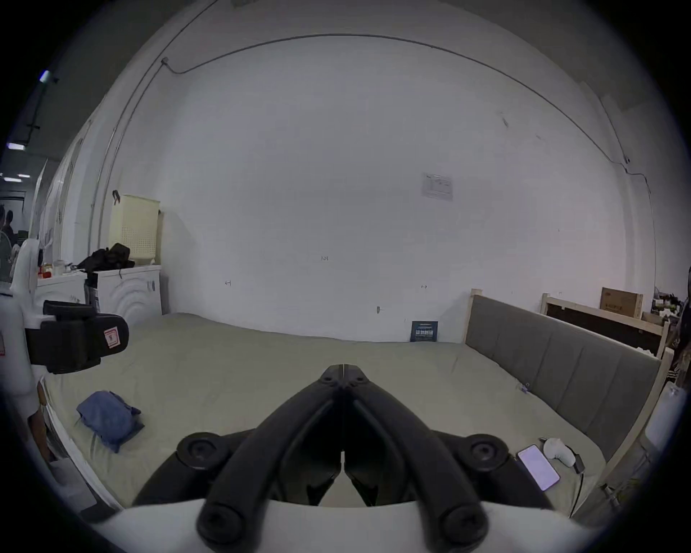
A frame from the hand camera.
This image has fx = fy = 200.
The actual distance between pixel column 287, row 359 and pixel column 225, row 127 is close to 1648 mm.
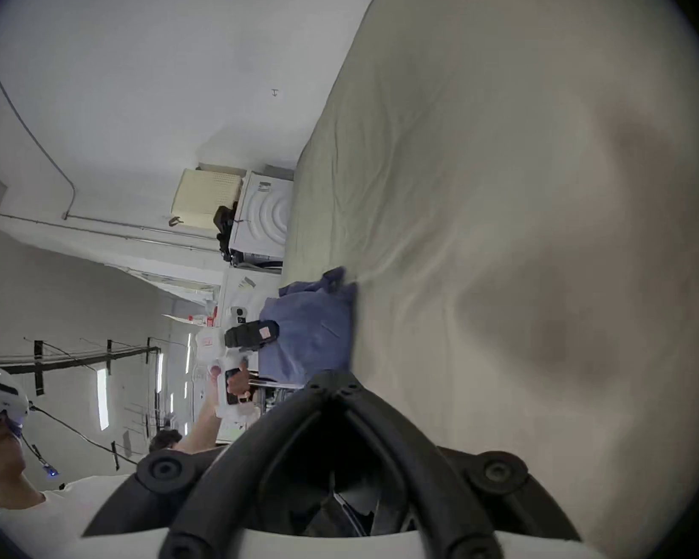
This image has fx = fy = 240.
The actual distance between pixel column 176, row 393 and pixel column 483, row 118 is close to 6409 mm.
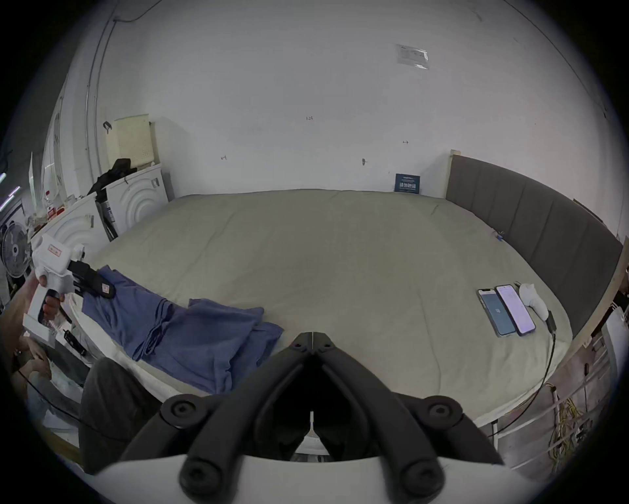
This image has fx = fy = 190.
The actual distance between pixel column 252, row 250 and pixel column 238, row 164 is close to 943 mm.
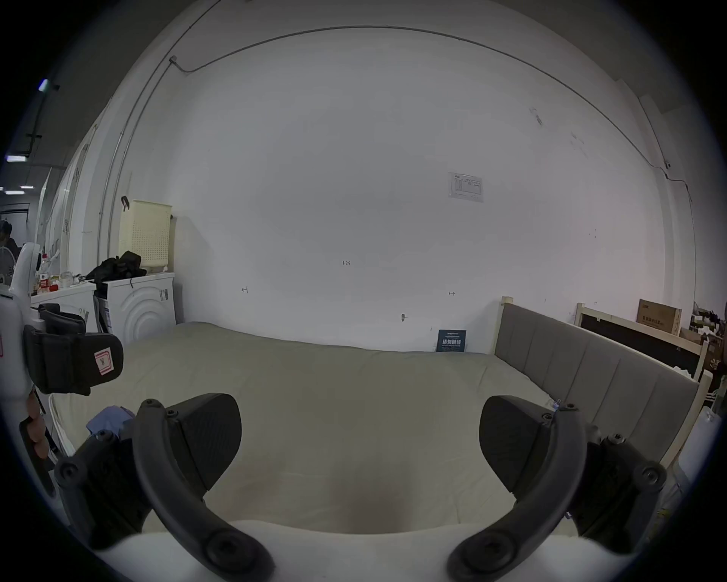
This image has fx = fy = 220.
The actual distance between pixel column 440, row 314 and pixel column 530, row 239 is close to 787 mm.
